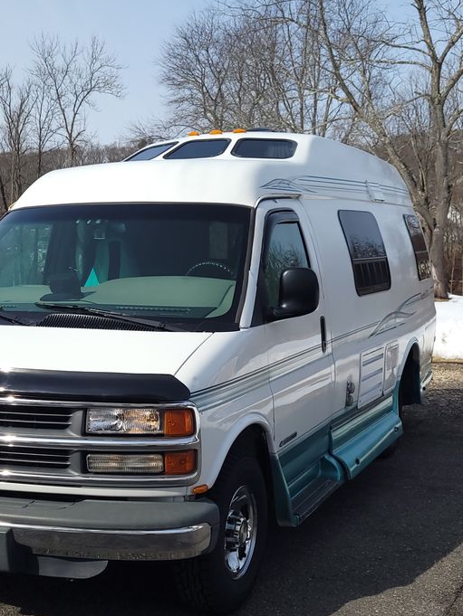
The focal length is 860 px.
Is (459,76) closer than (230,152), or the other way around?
(230,152)

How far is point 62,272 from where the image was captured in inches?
198

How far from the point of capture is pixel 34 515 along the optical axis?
12.3 ft

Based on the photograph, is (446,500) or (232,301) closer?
(232,301)

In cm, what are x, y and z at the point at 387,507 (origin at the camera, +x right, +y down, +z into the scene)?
(115, 148, 639)

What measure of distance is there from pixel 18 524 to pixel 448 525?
334cm

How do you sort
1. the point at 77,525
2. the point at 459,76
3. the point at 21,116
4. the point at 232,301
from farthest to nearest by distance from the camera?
the point at 21,116 > the point at 459,76 > the point at 232,301 > the point at 77,525

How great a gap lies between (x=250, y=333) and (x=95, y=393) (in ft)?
3.33

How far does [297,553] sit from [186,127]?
38585 millimetres

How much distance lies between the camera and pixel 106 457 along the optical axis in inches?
149

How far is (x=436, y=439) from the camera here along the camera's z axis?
340 inches

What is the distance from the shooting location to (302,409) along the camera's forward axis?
513 cm

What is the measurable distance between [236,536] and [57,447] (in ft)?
3.64

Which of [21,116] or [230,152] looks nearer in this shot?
[230,152]

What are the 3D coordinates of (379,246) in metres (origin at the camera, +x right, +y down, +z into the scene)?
(1.21, -0.50, 7.19)

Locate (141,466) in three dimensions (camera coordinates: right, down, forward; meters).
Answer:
(-0.40, 0.70, 3.79)

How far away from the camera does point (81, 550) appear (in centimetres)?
369

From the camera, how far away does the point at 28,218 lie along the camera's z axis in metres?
5.40

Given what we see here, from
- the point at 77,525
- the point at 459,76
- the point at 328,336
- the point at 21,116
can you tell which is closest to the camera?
the point at 77,525

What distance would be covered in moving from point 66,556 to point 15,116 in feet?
198

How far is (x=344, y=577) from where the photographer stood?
492cm

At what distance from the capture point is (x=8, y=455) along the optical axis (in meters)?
3.88

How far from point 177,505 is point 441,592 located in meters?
1.81
